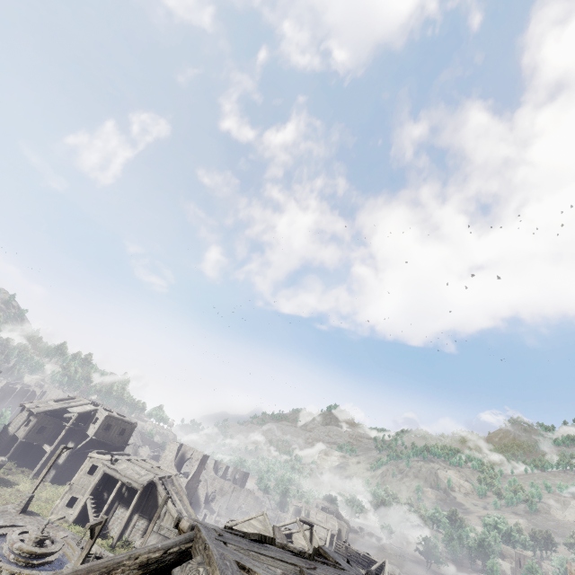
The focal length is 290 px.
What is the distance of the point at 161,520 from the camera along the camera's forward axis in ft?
94.8

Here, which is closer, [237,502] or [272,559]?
[272,559]

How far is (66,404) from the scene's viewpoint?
3931 cm

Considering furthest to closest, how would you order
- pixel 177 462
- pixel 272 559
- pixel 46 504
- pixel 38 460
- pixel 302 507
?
pixel 302 507, pixel 177 462, pixel 38 460, pixel 46 504, pixel 272 559

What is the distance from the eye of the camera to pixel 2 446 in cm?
3447

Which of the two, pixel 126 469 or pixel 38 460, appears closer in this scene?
pixel 126 469

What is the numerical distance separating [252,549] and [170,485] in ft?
111

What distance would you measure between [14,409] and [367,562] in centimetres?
9531

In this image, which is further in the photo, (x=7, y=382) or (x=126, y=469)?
(x=7, y=382)

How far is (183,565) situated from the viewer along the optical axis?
17.3 ft

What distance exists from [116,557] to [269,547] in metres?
3.45

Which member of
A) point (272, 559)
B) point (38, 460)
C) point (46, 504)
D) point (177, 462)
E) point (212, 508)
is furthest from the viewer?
point (212, 508)

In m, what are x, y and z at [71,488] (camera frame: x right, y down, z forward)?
(-21.35, 19.84, 28.41)

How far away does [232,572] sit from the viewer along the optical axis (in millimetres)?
4738

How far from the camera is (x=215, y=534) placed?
6.38 meters

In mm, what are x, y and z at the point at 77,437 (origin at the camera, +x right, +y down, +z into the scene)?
(-27272, 19447, 37375)

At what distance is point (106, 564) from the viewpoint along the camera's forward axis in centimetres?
562

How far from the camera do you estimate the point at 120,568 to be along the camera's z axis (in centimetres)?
563

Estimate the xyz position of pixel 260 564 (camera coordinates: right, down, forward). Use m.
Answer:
(-0.53, 5.51, 5.71)

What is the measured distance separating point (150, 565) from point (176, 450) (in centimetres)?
5124

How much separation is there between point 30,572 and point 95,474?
1541cm

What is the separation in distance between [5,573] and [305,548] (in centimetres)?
3693

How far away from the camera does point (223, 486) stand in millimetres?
78812
